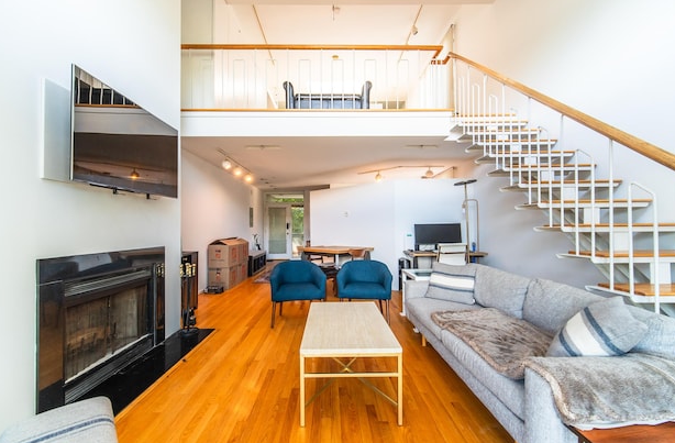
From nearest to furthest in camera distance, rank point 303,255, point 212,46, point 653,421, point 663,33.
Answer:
point 653,421 → point 663,33 → point 212,46 → point 303,255

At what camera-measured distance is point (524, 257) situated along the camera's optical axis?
13.6 ft

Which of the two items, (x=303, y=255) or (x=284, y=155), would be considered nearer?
(x=284, y=155)

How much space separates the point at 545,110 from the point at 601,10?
104 centimetres

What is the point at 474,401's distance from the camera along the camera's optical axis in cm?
207

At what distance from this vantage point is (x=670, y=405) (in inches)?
46.4

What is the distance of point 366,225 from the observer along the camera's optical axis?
6435 mm

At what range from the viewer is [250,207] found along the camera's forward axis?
28.1 feet

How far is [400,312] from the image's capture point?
13.6ft

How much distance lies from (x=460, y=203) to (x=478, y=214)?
67 cm

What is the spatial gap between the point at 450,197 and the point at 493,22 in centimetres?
305

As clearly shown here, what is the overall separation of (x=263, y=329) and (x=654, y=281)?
11.5 feet

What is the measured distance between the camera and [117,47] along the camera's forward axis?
2356mm

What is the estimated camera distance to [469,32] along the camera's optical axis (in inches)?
216

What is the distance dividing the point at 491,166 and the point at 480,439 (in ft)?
14.7

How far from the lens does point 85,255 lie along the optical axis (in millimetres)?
1985

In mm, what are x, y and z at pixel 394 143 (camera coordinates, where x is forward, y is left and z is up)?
(4420, -876, 1206)

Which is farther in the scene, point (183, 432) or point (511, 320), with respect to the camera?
point (511, 320)

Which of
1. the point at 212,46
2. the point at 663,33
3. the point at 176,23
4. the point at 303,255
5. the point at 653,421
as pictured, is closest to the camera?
the point at 653,421

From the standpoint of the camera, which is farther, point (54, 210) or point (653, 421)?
point (54, 210)

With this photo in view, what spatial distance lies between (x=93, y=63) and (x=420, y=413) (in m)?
3.44

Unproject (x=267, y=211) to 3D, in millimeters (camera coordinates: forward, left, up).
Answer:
(10369, 2520, 359)

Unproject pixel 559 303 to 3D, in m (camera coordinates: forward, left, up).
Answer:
(2.10, -1.63, -0.61)
